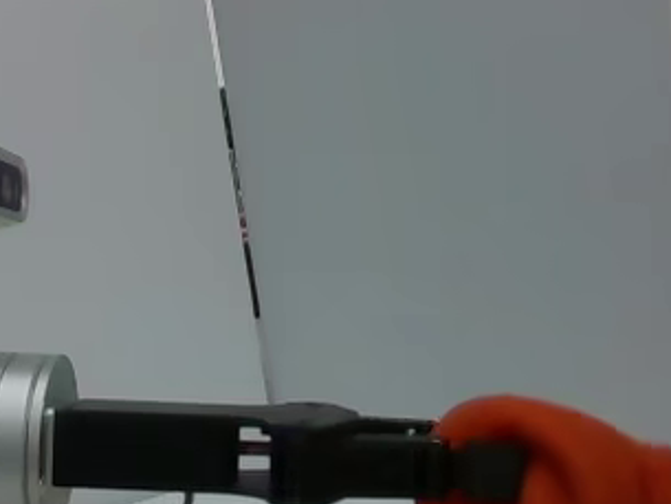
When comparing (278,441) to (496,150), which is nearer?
(278,441)

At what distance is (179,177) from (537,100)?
0.317m

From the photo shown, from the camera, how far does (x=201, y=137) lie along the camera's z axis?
0.924m

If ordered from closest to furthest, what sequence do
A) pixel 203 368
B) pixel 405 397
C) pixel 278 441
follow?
pixel 278 441, pixel 405 397, pixel 203 368

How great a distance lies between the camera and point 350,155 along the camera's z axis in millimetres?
822

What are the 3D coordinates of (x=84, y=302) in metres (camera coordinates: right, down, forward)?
(-0.167, 0.034, 0.886)

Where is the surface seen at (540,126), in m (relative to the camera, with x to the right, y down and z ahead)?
(0.104, -0.064, 0.682)

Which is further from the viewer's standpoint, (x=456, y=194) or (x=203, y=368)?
(x=203, y=368)

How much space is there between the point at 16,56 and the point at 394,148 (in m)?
0.260

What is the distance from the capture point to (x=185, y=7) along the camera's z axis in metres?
0.917

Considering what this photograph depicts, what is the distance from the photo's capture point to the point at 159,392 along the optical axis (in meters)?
0.911

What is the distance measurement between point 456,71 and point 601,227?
0.422 feet

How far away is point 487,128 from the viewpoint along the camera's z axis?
714 mm

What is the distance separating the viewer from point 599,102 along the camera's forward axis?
645 millimetres

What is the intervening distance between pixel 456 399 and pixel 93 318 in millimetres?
263

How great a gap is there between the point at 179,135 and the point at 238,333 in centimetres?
14.5

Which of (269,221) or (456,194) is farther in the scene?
(269,221)

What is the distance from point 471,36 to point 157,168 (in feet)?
0.924

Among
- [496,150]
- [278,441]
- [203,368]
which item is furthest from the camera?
[203,368]

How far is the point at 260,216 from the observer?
92.5 centimetres

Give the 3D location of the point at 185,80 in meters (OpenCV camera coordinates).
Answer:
(-0.103, -0.118, 0.918)

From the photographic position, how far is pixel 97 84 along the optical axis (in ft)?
2.912

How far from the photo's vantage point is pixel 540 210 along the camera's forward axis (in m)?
0.690
